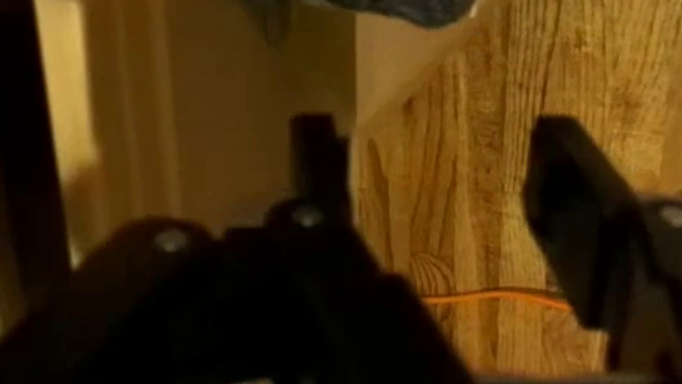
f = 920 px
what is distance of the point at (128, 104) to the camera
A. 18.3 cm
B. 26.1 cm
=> A
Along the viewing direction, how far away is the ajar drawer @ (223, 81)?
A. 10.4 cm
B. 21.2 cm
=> B
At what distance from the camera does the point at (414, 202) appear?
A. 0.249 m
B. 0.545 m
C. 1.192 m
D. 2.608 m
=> C
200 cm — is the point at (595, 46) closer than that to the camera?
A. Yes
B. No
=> A
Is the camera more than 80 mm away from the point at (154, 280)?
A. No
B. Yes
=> B
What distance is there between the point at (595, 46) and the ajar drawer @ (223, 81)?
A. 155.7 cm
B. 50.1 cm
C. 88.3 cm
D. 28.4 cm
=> C
